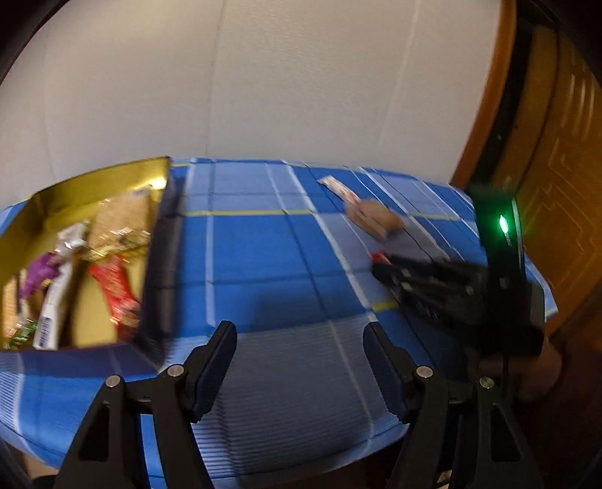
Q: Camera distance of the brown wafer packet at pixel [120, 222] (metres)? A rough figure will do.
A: ~0.19 m.
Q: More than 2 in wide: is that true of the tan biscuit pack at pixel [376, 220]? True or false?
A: True.
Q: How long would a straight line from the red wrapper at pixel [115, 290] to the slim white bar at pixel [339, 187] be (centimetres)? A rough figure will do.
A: ~33 cm.
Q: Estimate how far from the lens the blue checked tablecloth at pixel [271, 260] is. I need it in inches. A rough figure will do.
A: ~9 in.
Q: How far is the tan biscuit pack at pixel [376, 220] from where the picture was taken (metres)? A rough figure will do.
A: ~0.28 m.
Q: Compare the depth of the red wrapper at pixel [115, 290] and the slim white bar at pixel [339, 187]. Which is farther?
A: The slim white bar.
